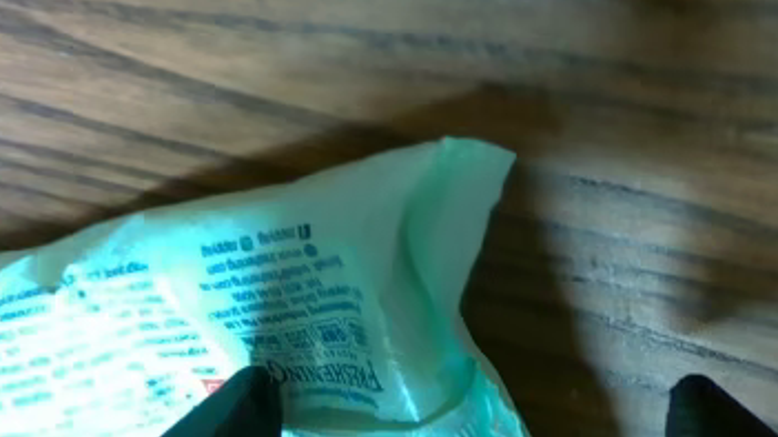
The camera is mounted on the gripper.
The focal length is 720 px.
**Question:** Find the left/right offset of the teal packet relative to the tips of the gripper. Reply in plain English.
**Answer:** Best guess: 2.9 in to the left.

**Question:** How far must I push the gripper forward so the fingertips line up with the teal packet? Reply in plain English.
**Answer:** It's 0.6 in.

